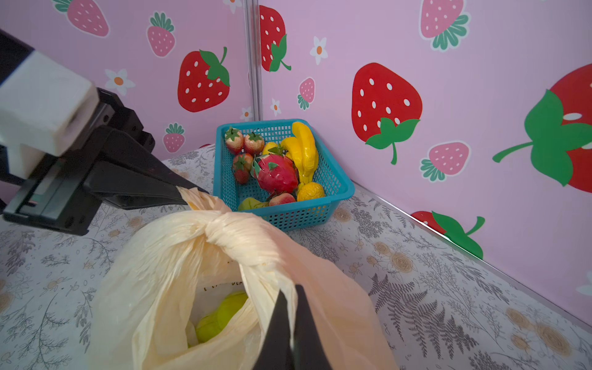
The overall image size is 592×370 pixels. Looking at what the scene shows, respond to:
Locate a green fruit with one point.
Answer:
[220, 315]

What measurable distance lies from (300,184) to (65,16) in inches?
23.86

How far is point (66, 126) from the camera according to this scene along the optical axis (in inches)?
3.74

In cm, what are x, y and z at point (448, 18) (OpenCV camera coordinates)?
(26.4, -25.7, 35.0)

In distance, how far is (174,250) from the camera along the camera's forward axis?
14.9 centimetres

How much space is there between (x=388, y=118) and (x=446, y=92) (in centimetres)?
11.9

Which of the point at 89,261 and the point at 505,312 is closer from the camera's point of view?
the point at 505,312

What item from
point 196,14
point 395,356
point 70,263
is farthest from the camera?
point 196,14

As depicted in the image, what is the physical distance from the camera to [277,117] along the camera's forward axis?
0.788 meters

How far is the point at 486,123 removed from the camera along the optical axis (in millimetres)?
358

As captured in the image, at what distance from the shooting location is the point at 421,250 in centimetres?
42.0

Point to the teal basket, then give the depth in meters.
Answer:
[347,192], 0.388 meters

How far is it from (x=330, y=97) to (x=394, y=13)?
0.219 metres

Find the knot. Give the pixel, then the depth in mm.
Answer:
(224,228), 135 mm

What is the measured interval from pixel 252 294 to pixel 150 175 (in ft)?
0.390

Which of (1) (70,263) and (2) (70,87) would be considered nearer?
(2) (70,87)

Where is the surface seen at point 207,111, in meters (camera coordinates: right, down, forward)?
(-0.298, -0.226, 0.726)

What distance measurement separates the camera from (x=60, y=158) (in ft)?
0.453

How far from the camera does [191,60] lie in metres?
0.627

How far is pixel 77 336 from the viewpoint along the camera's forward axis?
294 millimetres
